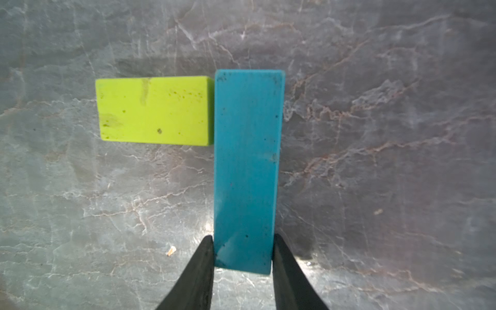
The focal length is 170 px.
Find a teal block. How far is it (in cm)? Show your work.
Position in the image: (254, 192)
Edges: (214, 168), (278, 172)
Size in pixels = √((278 − 214)² + (172 − 168)²) = 64 px
Physical size ≈ 2.9 cm
Depth = focal length × physical size / size in pixels = 170 × 2.9 / 64 = 7.7 cm
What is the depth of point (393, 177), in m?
0.082
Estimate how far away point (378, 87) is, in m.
0.078
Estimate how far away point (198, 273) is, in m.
0.068
